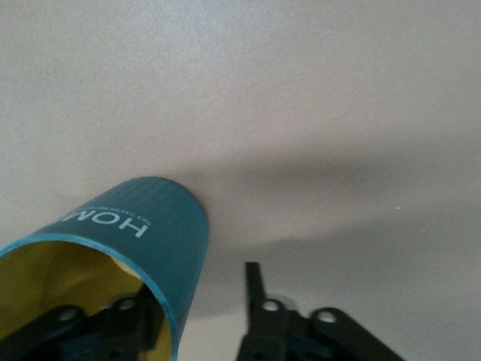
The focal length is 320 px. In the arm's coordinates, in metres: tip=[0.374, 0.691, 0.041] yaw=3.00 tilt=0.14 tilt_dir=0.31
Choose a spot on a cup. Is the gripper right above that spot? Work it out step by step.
Cup: pixel (141, 233)
Going straight down, the gripper lands at: (208, 280)
Gap right in the picture ≈ -0.023 m
Gap up in the picture ≈ 0.036 m
Picture right, in the arm's axes = (cos(yaw), sin(yaw)) = (cos(3.00), sin(3.00)) = (-0.990, 0.141)
Picture up, in the arm's axes = (-sin(yaw), cos(yaw)) = (-0.141, -0.990)
Move = gap right × picture right + gap up × picture up = -0.023 × (-0.990, 0.141) + 0.036 × (-0.141, -0.990) = (0.018, -0.039) m
New position = tip + move = (0.374, 0.691) + (0.018, -0.039) = (0.392, 0.652) m
Length of the move = √(0.018² + (-0.039)²) = 0.043 m
Lined up (within 0.02 m)? 0.043 ≥ 0.02, so no
